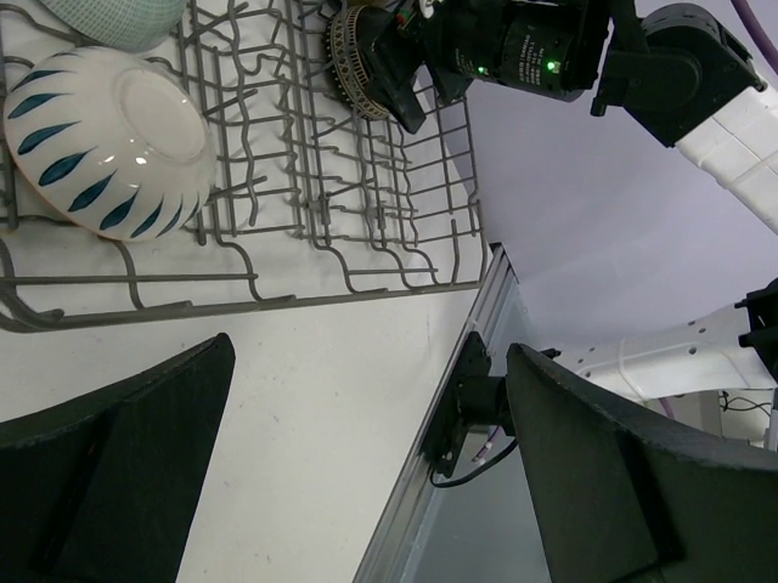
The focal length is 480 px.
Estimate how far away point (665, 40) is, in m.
0.290
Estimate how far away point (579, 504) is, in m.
0.092
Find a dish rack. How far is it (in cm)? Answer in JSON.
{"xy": [336, 207], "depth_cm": 46.1}
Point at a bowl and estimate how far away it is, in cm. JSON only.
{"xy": [106, 136], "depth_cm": 23.7}
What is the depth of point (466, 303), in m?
0.683
